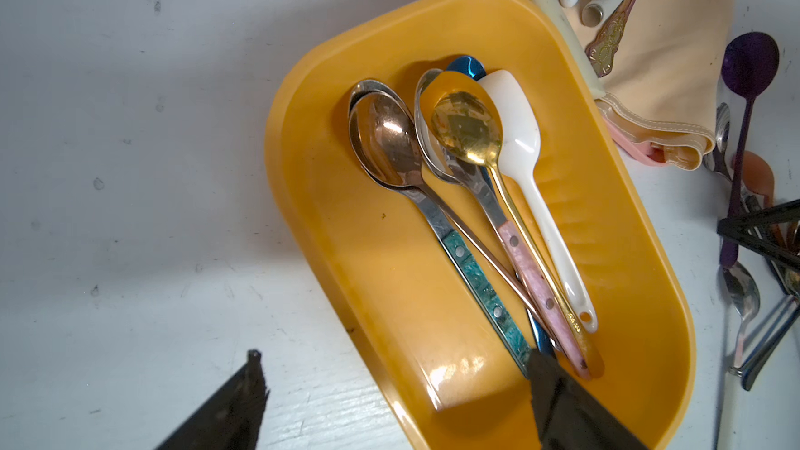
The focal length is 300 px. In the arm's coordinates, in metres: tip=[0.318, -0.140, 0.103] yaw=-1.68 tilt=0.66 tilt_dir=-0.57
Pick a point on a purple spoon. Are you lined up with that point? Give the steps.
Purple spoon: pixel (749, 60)
Spot straight below the gripper: (371, 338)
Offset right in the picture ≈ 0.388 m
Offset up in the picture ≈ 0.195 m
Picture right, in the arm's axes = (cos(yaw), sin(yaw)) = (cos(-1.68), sin(-1.68)) = (-0.109, -0.994)
Picture up, in the arm's axes = (-sin(yaw), cos(yaw)) = (0.994, -0.109)
Move = offset right * picture right + offset up * picture up = 0.388 * (-0.109, -0.994) + 0.195 * (0.994, -0.109) = (0.152, -0.407) m
Goal = tip + move = (0.318, -0.140) + (0.152, -0.407) = (0.470, -0.547) m
Length of the move = sqrt(0.152^2 + (-0.407)^2) = 0.434 m
Lined up (within 0.02 m)? 0.434 >= 0.02, so no
